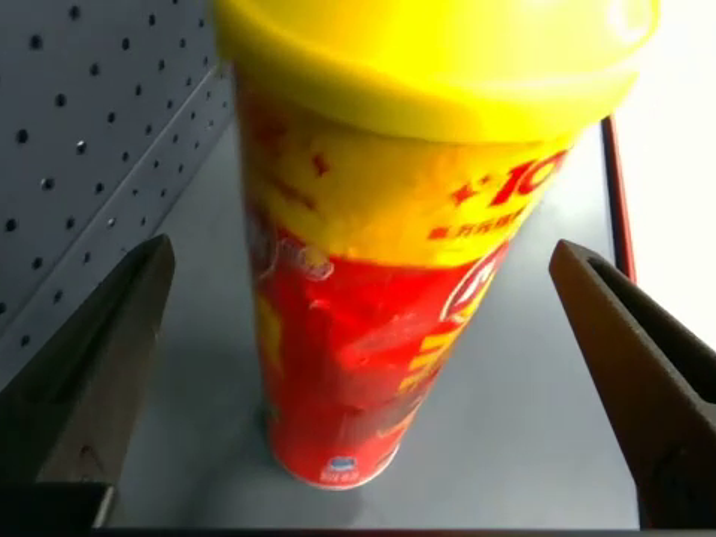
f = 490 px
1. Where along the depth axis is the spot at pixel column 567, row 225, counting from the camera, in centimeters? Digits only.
33.5
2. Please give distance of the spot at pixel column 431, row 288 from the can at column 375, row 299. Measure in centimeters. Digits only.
1.1
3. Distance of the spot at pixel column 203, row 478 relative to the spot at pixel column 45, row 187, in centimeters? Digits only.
15.2
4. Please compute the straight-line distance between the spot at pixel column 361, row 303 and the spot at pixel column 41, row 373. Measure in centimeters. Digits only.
5.8
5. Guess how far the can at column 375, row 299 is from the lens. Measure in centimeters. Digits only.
9.5
